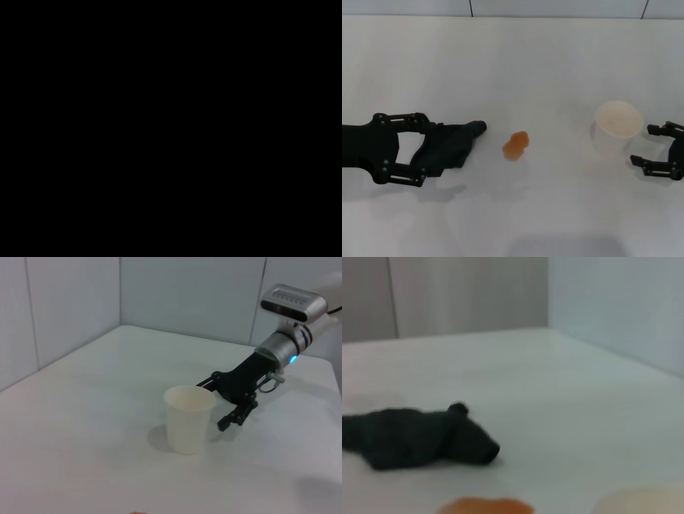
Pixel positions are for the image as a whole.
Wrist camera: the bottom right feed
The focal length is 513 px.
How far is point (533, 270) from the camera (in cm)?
110.9
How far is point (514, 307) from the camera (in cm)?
119.0
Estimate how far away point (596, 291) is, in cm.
75.4
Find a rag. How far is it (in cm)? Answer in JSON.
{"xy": [409, 436], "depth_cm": 38.9}
